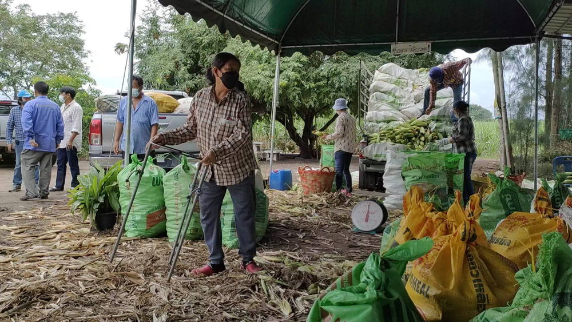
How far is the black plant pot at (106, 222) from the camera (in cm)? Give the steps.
Opposite edges: (95, 220), (116, 220)
True size ≈ 28.1 cm
Size in the image = 116 - 95 = 21 px
Focal length ≈ 460 px
Distance from the camera = focal length × true size / size in the image = 460 × 28.1 / 21 = 615.5 cm
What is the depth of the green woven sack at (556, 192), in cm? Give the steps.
Opposite edges: (543, 178), (555, 211)
True size ≈ 27.7 cm
Size in the image = √((555 - 543)² + (211 - 178)²) = 35 px
Distance from the camera = focal length × true size / size in the image = 460 × 27.7 / 35 = 364.1 cm
